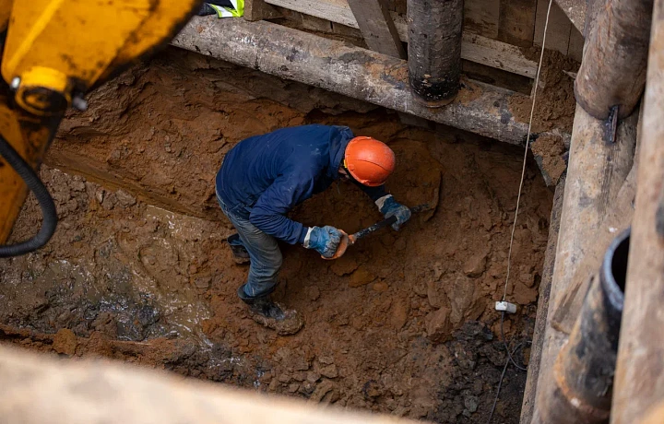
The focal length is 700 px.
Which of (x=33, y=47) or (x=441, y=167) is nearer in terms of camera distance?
(x=33, y=47)

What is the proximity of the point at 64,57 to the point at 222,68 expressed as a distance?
10.9ft

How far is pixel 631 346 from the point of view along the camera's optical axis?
135 centimetres

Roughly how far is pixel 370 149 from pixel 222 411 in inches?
131

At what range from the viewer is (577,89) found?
320cm

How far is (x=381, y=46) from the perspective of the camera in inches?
192

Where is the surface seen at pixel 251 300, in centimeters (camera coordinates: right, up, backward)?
(-67, -74, -575)

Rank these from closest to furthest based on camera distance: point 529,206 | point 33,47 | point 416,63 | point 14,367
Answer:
point 14,367, point 33,47, point 416,63, point 529,206

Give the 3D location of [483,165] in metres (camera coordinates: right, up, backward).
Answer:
(1.21, 0.37, -5.55)

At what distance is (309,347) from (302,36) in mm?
2486

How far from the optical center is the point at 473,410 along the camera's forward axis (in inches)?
200

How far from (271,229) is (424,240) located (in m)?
1.54

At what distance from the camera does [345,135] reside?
480 cm

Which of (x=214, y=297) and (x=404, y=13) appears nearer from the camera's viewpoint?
(x=404, y=13)

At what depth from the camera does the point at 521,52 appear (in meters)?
4.57

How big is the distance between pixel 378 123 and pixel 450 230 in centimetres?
107

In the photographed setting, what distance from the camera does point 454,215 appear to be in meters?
5.71

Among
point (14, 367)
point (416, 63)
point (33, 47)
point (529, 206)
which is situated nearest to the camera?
point (14, 367)

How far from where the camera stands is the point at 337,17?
199 inches

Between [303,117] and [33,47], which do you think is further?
[303,117]

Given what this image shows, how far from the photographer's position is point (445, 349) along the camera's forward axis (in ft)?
17.7

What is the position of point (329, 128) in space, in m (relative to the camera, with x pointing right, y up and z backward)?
(-0.02, 0.57, -4.78)

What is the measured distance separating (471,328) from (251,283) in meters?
1.77
